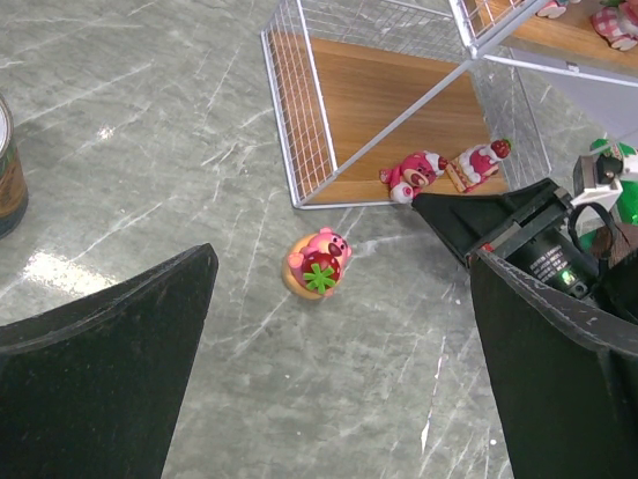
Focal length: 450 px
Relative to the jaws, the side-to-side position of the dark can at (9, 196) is 203 millimetres left.
